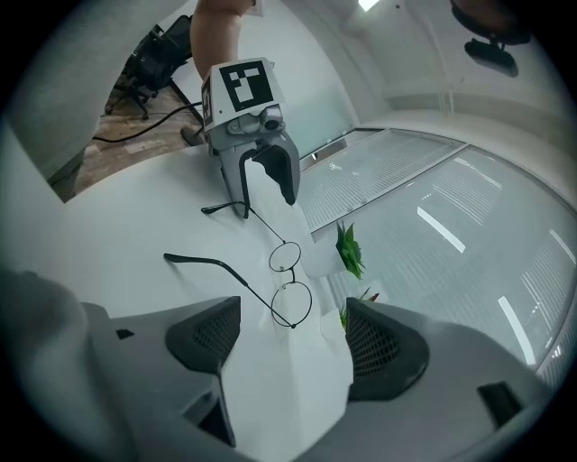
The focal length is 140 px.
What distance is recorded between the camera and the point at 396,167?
2.599ft

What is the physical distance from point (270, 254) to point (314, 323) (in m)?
0.162

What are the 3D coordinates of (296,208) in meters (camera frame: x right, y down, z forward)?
(0.042, -0.129, 0.762)

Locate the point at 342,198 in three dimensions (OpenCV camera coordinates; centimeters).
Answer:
(36.9, -23.2, 89.3)

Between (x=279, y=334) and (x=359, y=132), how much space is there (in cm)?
284.8

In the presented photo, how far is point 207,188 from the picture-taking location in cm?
16.0

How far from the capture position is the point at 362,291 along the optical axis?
462 mm

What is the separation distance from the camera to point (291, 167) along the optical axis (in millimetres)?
197

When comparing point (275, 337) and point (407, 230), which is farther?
point (407, 230)

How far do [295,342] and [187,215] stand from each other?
0.204 meters

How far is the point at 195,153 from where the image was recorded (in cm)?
16.5

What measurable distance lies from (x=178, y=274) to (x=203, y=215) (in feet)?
0.237

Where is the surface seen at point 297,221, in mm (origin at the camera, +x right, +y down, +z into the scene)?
(42, -46, 614)

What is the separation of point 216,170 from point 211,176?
1.09 inches

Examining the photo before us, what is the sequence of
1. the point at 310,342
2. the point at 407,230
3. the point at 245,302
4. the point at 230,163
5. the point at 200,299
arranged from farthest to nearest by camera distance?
the point at 407,230 → the point at 310,342 → the point at 230,163 → the point at 245,302 → the point at 200,299

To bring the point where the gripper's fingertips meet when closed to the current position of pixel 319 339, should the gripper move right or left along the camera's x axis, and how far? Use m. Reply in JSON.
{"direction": "right", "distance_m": 0.066}

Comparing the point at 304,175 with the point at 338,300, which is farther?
the point at 304,175

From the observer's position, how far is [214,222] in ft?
0.476

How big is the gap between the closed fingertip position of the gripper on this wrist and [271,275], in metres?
0.096

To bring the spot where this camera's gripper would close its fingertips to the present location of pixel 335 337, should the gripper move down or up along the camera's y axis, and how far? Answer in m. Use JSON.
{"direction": "down", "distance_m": 0.160}

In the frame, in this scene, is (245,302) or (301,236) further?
(301,236)

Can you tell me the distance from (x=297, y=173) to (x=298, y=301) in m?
0.219

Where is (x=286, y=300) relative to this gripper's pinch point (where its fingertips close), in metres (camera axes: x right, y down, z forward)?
(0.003, 0.053, 0.090)

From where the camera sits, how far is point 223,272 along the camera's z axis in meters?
0.124

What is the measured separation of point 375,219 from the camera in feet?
2.096

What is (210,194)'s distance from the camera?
16.0 cm

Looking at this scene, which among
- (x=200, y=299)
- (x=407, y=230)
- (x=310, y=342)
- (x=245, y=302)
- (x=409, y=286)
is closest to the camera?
(x=200, y=299)
